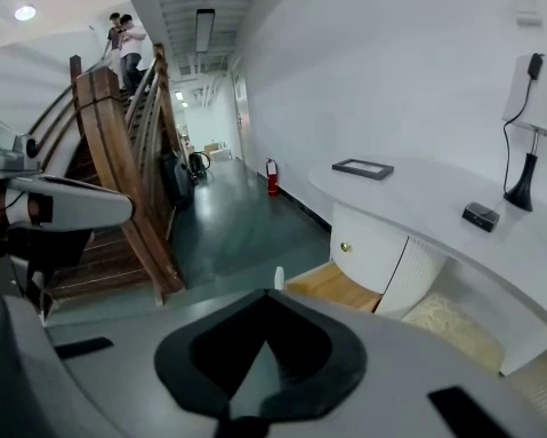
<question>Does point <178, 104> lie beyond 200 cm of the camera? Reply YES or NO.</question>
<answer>YES.</answer>
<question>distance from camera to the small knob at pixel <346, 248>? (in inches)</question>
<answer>17.6 in.</answer>
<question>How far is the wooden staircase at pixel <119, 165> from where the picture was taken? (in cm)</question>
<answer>60.0 cm.</answer>
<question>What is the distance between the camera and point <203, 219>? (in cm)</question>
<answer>191.2 cm.</answer>
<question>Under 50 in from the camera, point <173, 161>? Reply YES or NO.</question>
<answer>NO.</answer>
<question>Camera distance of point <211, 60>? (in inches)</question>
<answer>112.0 in.</answer>
